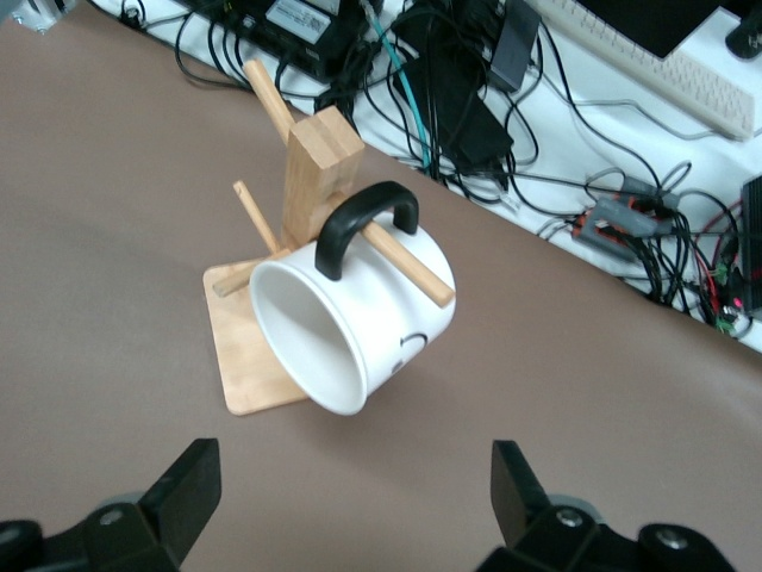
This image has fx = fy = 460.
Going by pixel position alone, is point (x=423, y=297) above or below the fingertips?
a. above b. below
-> a. above
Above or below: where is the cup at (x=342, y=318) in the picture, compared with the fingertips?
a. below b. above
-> b. above
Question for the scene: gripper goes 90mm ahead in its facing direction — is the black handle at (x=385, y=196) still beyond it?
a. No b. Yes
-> a. No
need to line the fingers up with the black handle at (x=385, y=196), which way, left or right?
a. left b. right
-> b. right
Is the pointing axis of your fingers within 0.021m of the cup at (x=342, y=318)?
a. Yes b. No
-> b. No
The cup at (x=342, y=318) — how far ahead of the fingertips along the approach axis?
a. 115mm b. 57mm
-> b. 57mm
